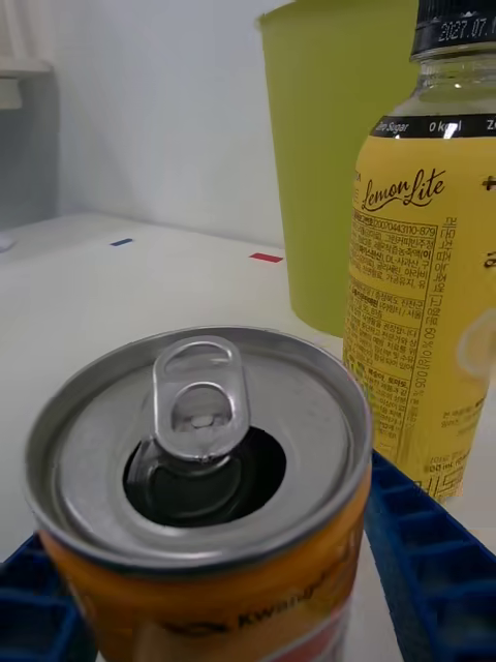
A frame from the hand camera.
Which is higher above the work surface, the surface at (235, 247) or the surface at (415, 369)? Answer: The surface at (415, 369).
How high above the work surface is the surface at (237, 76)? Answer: Approx. 20.8 cm.
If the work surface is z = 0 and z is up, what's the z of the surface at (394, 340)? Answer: Approx. 9.4 cm.
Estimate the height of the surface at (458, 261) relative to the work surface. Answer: Approx. 12.8 cm.
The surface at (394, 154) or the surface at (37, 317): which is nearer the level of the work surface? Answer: The surface at (37, 317).
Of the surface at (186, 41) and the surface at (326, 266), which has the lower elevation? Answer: The surface at (326, 266).
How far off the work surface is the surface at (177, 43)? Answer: Approx. 25.2 cm.
